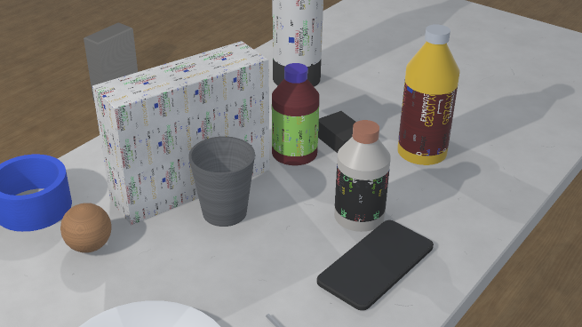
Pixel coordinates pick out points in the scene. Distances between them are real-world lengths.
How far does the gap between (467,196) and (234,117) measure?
312mm

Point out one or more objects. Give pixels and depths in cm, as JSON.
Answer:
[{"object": "cup", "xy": [222, 187], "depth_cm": 88.1}, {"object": "bottle", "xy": [295, 117], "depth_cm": 98.7}]

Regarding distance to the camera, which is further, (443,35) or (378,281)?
(443,35)

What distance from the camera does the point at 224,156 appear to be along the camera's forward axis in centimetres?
93.9

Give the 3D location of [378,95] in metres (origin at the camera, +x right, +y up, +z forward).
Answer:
(0.134, 0.105, 1.184)

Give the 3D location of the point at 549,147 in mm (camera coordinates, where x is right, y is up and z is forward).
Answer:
(359, 23, 1074)

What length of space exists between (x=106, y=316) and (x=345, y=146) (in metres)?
0.324

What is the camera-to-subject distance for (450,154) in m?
1.057

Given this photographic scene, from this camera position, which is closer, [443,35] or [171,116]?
[171,116]

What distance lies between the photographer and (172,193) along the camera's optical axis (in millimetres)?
940

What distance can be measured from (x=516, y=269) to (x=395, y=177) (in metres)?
1.170

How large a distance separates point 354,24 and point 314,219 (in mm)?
559

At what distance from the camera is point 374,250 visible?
883mm

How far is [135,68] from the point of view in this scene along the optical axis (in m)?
2.741

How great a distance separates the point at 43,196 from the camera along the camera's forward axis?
897 mm

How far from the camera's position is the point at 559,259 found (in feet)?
6.850

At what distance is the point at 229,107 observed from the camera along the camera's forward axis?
927 mm
